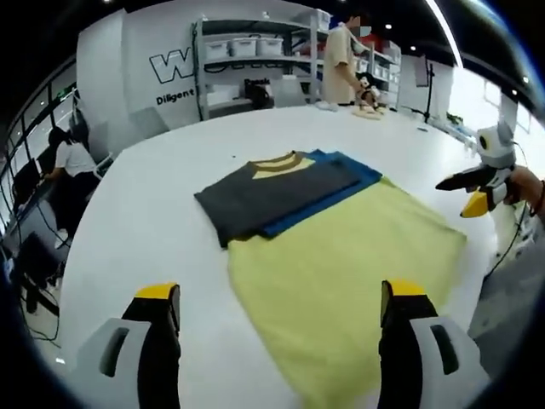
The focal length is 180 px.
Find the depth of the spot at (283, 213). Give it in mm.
262 mm
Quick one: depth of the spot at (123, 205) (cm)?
30.2 cm
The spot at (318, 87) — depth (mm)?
2170 mm
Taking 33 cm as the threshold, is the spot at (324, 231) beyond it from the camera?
no
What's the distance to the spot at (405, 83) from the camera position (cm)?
287.8 cm
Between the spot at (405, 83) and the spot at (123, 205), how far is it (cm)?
535.6 cm
